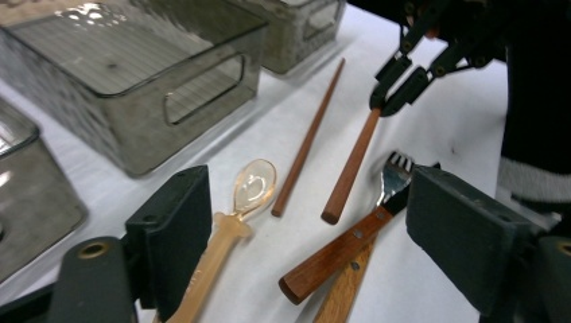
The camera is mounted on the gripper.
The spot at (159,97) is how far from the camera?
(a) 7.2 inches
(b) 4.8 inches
a
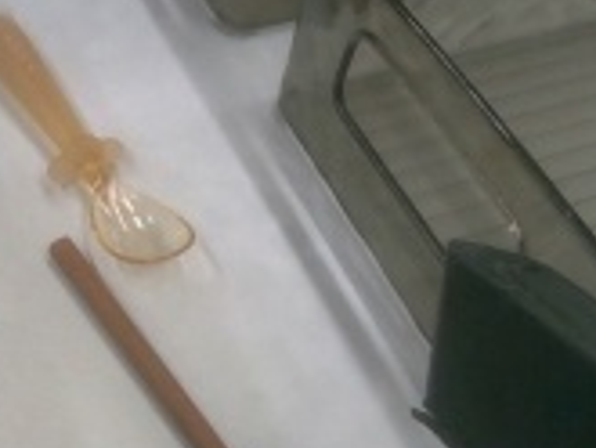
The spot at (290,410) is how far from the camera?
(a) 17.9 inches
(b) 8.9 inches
b
